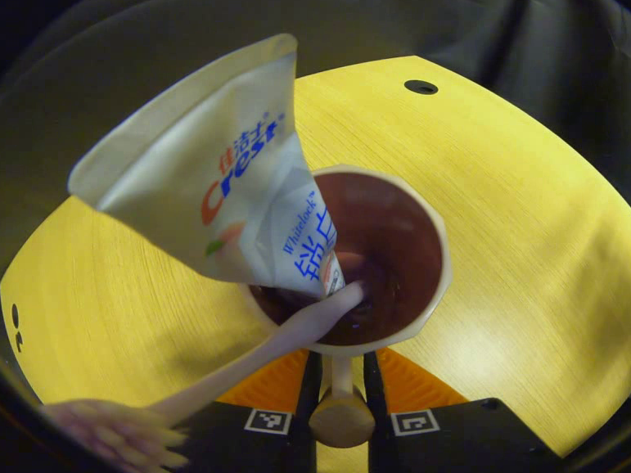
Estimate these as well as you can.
Compute the depth of the spot at pixel (277, 277) in camera coordinates.
Answer: 3.3 inches
Compute the depth of the spot at pixel (330, 119) in camera coordinates.
Answer: 11.1 inches
Compute the depth of the tabletop near (543, 256) in camera coordinates.
Answer: 6.9 inches
Compute the depth of the spot at pixel (285, 367) in camera coordinates.
Answer: 4.3 inches
Compute the depth of the spot at pixel (466, 395) in camera coordinates.
Answer: 5.3 inches
